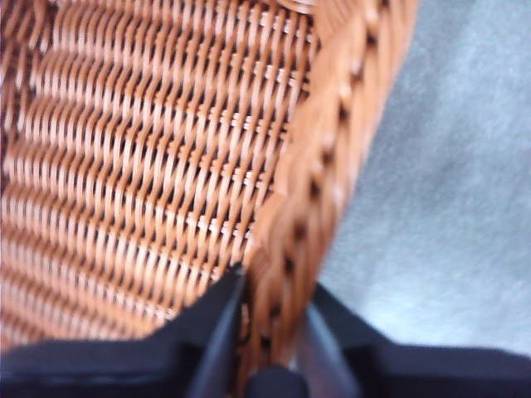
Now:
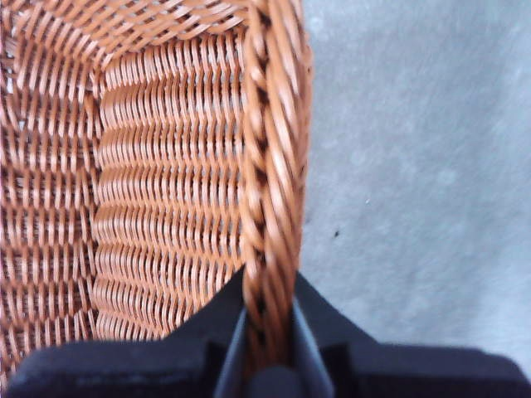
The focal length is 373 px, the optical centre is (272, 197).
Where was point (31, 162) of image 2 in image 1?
out of view
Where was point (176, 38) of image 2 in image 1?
out of view
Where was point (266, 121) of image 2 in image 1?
moved
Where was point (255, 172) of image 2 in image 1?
moved
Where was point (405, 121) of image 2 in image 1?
[342, 264]
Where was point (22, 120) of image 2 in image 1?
out of view
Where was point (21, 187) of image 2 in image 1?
out of view
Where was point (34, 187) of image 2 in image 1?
out of view
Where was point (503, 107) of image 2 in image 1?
[512, 254]
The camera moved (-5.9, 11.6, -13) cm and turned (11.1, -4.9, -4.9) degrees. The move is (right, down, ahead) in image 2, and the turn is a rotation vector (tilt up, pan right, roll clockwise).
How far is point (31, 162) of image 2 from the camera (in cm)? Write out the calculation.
Match in image 1: out of view, so can't triangulate
Depth by eye: about 20.9 cm
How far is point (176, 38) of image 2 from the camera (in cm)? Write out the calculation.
Match in image 1: out of view, so can't triangulate
Depth by eye: about 19.2 cm
